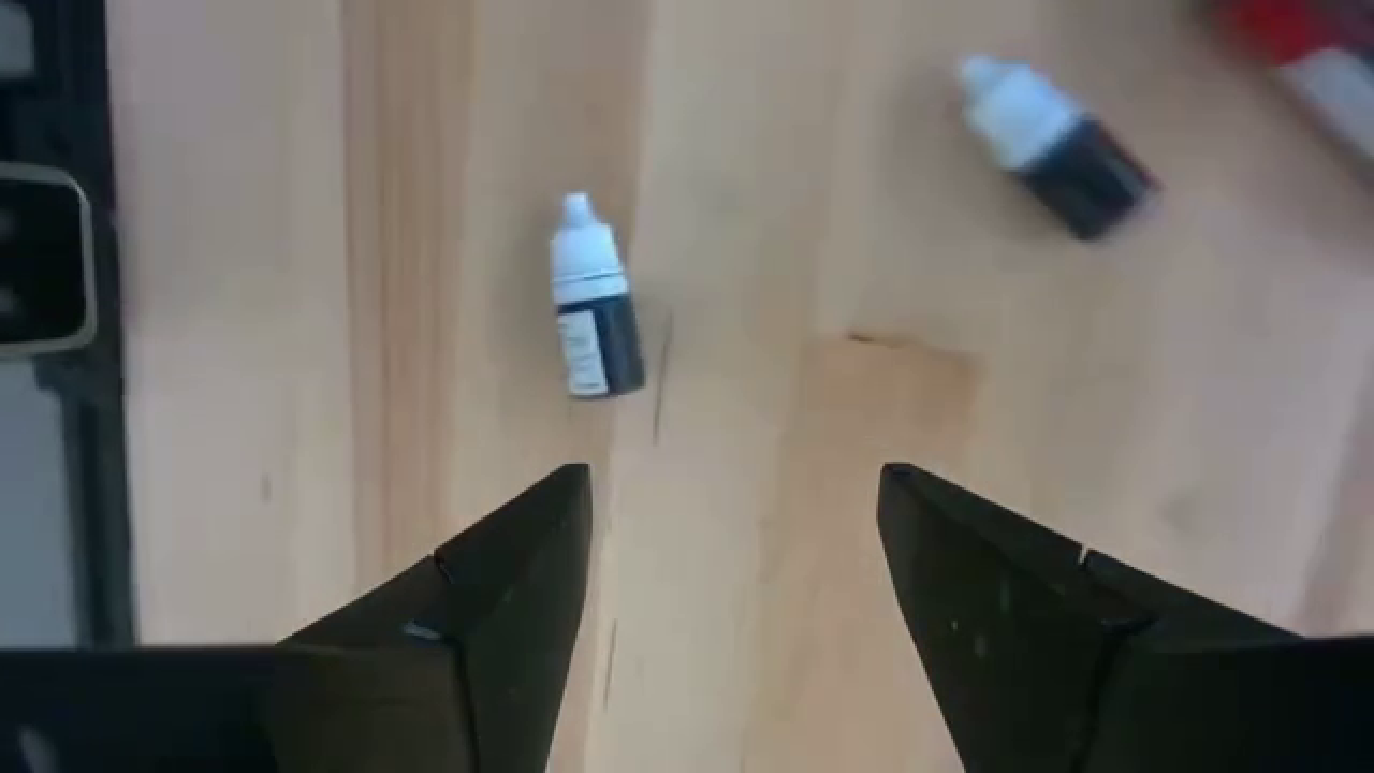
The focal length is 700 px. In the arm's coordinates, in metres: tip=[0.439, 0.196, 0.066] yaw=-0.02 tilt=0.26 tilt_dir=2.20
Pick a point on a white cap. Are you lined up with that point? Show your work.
White cap: pixel (1022, 114)
Going straight down, the gripper lands at: (772, 415)
Gap right in the picture ≈ 0.053 m
Gap up in the picture ≈ 0.069 m
Picture right, in the arm's axes = (cos(yaw), sin(yaw)) = (cos(-0.02), sin(-0.02)) = (1.000, -0.020)
Picture up, in the arm's axes = (-sin(yaw), cos(yaw)) = (0.020, 1.000)
Move = gap right × picture right + gap up × picture up = 0.053 × (1.000, -0.020) + 0.069 × (0.020, 1.000) = (0.054, 0.068) m
Goal = tip + move = (0.439, 0.196) + (0.054, 0.068) = (0.493, 0.264) m
Distance to move = √(0.054² + 0.068²) = 0.087 m
Lined up (within 0.02 m)? 0.087 ≥ 0.02, so no
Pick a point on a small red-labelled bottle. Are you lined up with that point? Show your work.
Small red-labelled bottle: pixel (1053, 147)
Going straight down, the gripper lands at: (772, 415)
Gap right in the picture ≈ 0.059 m
Gap up in the picture ≈ 0.062 m
Picture right, in the arm's axes = (cos(yaw), sin(yaw)) = (cos(-0.02), sin(-0.02)) = (1.000, -0.020)
Picture up, in the arm's axes = (-sin(yaw), cos(yaw)) = (0.020, 1.000)
Move = gap right × picture right + gap up × picture up = 0.059 × (1.000, -0.020) + 0.062 × (0.020, 1.000) = (0.060, 0.061) m
Goal = tip + move = (0.439, 0.196) + (0.060, 0.061) = (0.499, 0.257) m
Distance to move = √(0.060² + 0.061²) = 0.086 m
Lined up (within 0.02 m)? 0.086 ≥ 0.02, so no
